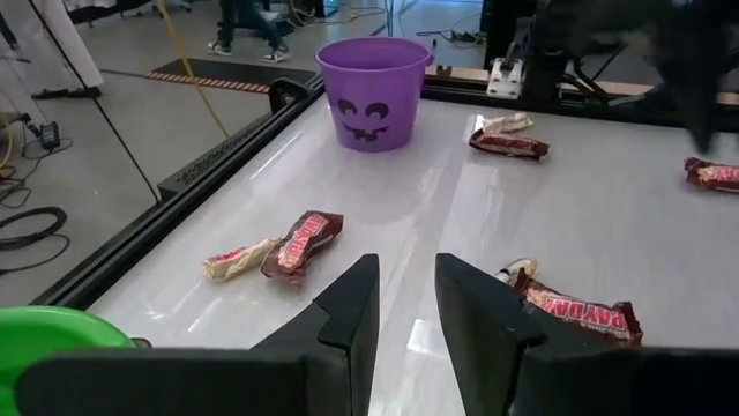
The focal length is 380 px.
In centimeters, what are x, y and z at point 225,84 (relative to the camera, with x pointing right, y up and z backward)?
(-133.1, 115.7, -338.4)

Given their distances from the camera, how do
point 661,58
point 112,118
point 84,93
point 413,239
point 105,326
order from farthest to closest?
point 84,93
point 112,118
point 413,239
point 661,58
point 105,326

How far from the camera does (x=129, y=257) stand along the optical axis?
1.200 ft

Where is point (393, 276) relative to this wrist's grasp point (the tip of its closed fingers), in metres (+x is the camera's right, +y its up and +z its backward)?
(0.009, -0.040, -0.234)

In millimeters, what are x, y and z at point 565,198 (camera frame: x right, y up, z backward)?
(220, 16, -425)

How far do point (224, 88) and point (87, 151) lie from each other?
1229 millimetres

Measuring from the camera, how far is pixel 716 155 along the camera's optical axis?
480mm

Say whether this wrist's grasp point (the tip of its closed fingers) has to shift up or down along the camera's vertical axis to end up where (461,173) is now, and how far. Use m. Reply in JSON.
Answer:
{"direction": "up", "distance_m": 0.067}

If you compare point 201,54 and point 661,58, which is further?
point 201,54

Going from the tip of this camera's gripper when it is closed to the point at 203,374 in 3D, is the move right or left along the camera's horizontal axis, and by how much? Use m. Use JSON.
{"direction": "left", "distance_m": 0.026}

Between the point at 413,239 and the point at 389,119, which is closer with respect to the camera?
the point at 413,239

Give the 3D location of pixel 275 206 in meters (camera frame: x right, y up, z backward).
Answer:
(-0.111, 0.007, -0.430)

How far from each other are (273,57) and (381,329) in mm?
4176

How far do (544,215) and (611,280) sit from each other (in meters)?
0.095

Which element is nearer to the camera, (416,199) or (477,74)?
(416,199)

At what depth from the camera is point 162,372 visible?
1.38 inches

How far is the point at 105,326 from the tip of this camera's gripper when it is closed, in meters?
0.129

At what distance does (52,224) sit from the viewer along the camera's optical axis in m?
1.885

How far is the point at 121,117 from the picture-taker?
2.900 meters

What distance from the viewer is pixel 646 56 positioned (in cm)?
24.1

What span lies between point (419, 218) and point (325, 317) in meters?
0.343

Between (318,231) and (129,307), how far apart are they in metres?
0.177

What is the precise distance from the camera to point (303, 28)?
4.838 meters

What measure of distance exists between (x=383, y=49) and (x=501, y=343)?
530 mm

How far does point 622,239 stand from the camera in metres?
0.371

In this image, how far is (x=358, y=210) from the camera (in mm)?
419

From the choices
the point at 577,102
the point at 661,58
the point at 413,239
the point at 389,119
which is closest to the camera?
the point at 661,58
